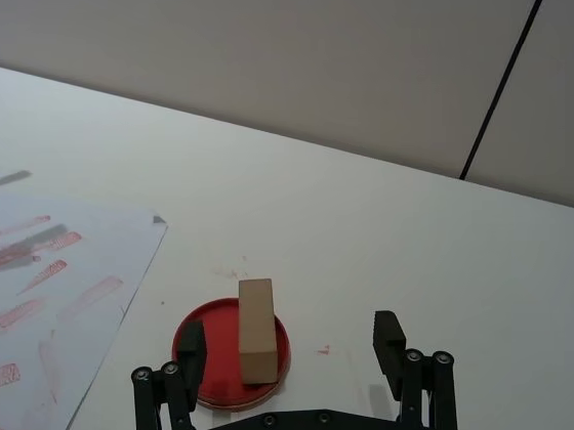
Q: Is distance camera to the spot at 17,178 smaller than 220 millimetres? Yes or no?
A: No.
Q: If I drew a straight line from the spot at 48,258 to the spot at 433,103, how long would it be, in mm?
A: 341 millimetres.
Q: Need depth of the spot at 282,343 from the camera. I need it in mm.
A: 239 millimetres.
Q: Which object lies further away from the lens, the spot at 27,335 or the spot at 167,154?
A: The spot at 167,154.
